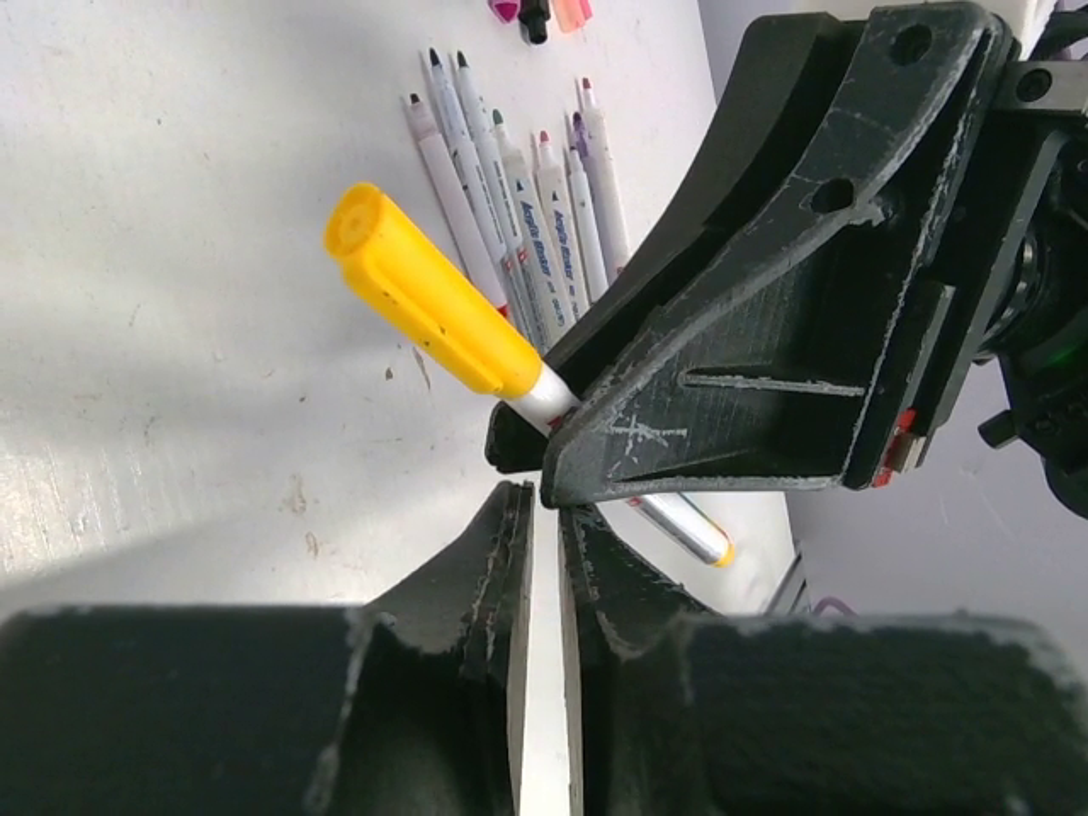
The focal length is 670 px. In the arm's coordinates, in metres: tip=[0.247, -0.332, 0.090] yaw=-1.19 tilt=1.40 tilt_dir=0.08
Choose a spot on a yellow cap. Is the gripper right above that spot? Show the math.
Yellow cap: at (395, 267)
Going straight down, the gripper lands at: (545, 495)
Error right in the image ≈ -0.069 m
Error up in the image ≈ 0.015 m
Image right, in the arm's axes = (cos(yaw), sin(yaw)) = (cos(-1.19), sin(-1.19)) = (0.372, -0.928)
Image up, in the arm's axes = (-sin(yaw), cos(yaw)) = (0.928, 0.372)
Move = error right × image right + error up × image up = -0.069 × (0.372, -0.928) + 0.015 × (0.928, 0.372) = (-0.012, 0.070) m
New position = tip + move = (0.247, -0.332) + (-0.012, 0.070) = (0.235, -0.262) m
Length of the move = √((-0.012)² + 0.070²) = 0.071 m
Lined up (within 0.02 m)? 0.071 ≥ 0.02, so no
